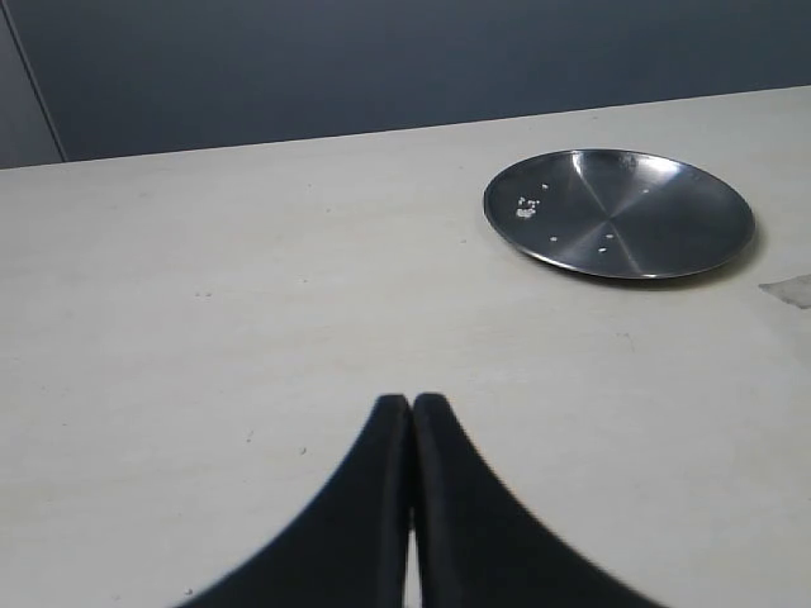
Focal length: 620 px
if the hand moves 10 inches straight ahead, does it still fall short of the plate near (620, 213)
1: Yes
2: No
Answer:
1
Is the plate sitting left or right of the fingertips?
1: left
2: right
Answer:
2
